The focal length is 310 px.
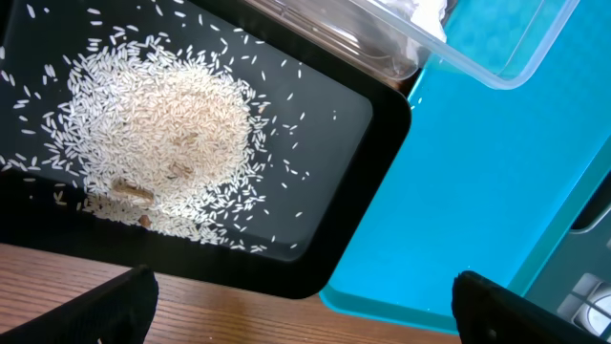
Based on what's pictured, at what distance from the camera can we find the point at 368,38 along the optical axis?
0.24 metres

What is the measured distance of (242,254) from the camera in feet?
0.90

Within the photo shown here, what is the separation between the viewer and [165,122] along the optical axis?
0.725 feet

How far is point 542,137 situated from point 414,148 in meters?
0.16

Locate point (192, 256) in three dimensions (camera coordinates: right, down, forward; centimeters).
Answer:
(-9.3, 6.8, 25.0)

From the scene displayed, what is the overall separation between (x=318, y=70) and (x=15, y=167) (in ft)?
0.72

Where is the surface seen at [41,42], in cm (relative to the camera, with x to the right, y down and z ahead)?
(-16.2, -7.9, 18.7)

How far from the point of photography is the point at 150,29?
0.20 metres

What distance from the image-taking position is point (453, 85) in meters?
0.28

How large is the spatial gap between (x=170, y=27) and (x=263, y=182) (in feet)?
0.43

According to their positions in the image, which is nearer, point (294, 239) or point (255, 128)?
point (255, 128)

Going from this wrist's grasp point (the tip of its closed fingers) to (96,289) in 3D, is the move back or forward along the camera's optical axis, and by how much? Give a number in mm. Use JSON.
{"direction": "back", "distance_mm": 21}

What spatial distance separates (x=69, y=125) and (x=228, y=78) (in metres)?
0.11

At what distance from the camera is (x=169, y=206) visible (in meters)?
0.24

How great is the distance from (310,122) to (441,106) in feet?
0.42

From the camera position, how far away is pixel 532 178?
35.5 cm

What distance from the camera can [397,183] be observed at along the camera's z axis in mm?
302

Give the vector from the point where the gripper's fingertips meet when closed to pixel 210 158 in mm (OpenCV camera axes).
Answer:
(-73, -45, 144)

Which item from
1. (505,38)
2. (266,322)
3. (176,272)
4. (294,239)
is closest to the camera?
(505,38)

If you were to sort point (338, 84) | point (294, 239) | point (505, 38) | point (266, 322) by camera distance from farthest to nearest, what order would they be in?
point (266, 322)
point (294, 239)
point (338, 84)
point (505, 38)

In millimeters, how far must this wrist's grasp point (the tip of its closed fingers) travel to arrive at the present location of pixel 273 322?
256

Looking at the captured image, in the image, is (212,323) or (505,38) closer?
(505,38)

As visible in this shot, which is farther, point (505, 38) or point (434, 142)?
point (434, 142)

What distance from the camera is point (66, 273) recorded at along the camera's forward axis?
241 mm

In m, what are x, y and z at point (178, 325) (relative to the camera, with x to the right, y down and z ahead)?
(-0.120, 0.143, 0.287)

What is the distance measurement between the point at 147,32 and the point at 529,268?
492 millimetres

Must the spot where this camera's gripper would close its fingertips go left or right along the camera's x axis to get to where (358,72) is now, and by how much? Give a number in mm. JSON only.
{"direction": "right", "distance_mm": 39}
